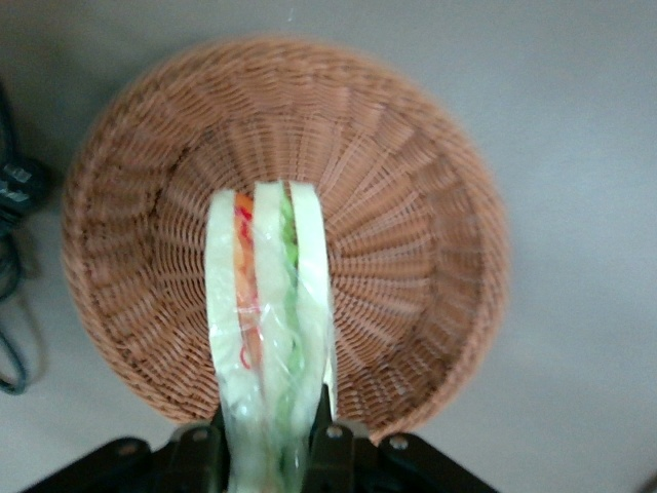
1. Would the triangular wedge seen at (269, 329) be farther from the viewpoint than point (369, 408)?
Nope.
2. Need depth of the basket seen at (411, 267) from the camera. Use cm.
About 29.5 cm.
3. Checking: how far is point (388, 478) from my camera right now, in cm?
About 10.3 cm.
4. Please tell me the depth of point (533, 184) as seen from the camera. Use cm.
About 28.3 cm.
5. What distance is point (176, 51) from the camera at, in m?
About 0.270 m.
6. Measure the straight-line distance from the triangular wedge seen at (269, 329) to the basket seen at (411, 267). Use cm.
About 18.5 cm.
